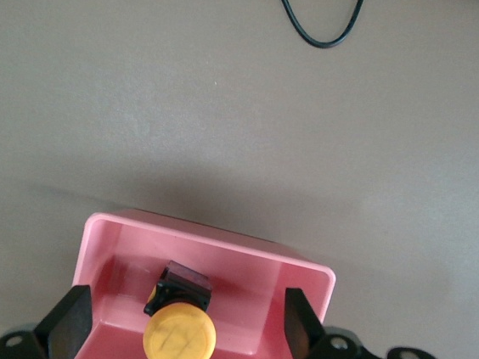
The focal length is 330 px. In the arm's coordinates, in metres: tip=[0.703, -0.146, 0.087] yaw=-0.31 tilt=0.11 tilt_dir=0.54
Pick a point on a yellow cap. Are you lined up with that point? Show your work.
Yellow cap: pixel (179, 338)
Going straight down, the gripper lands at: (189, 250)
Error right in the picture ≈ -0.006 m
Error up in the picture ≈ -0.026 m
Picture right, in the arm's axes = (cos(yaw), sin(yaw)) = (cos(-0.31), sin(-0.31)) = (0.952, -0.305)
Picture up, in the arm's axes = (-sin(yaw), cos(yaw)) = (0.305, 0.952)
Move = error right × picture right + error up × picture up = -0.006 × (0.952, -0.305) + (-0.026) × (0.305, 0.952) = (-0.014, -0.023) m
Goal = tip + move = (0.703, -0.146) + (-0.014, -0.023) = (0.689, -0.169) m
Distance to move = √((-0.014)² + (-0.023)²) = 0.027 m
Lined up (within 0.02 m)? 0.027 ≥ 0.02, so no
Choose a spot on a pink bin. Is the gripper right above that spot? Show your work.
Pink bin: pixel (128, 247)
Going straight down, the gripper lands at: (189, 250)
Error right in the picture ≈ -0.045 m
Error up in the picture ≈ 0.003 m
Picture right, in the arm's axes = (cos(yaw), sin(yaw)) = (cos(-0.31), sin(-0.31)) = (0.952, -0.305)
Picture up, in the arm's axes = (-sin(yaw), cos(yaw)) = (0.305, 0.952)
Move = error right × picture right + error up × picture up = -0.045 × (0.952, -0.305) + 0.003 × (0.305, 0.952) = (-0.042, 0.017) m
Goal = tip + move = (0.703, -0.146) + (-0.042, 0.017) = (0.661, -0.129) m
Distance to move = √((-0.042)² + 0.017²) = 0.045 m
Lined up (within 0.02 m)? 0.045 ≥ 0.02, so no
